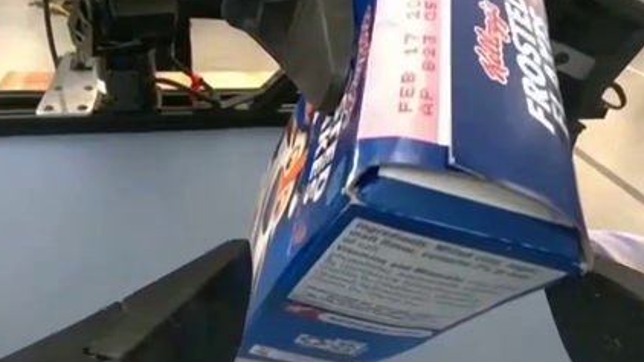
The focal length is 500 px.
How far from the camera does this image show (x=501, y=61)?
0.084 m

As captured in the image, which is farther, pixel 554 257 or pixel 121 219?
pixel 121 219

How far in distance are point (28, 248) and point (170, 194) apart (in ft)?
0.370

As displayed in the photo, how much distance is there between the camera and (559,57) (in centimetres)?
18.5

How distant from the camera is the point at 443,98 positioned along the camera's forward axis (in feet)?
0.249

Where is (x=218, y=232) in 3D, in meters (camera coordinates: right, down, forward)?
(-0.081, 0.041, 0.399)

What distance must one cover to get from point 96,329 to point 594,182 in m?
2.643

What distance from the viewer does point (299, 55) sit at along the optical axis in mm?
119

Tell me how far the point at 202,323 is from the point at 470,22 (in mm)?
70

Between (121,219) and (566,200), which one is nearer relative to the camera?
(566,200)

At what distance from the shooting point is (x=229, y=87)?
0.602m

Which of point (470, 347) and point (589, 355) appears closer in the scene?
point (589, 355)

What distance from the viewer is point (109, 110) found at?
0.517 metres

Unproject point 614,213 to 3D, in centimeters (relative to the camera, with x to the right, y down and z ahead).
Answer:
(130.3, 14.3, 211.0)

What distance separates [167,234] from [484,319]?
0.246 metres

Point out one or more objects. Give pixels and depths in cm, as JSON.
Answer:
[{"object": "shared blue cereal box", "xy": [428, 156], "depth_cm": 7.0}]

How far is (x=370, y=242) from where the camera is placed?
78mm

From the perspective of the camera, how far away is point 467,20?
8.7cm
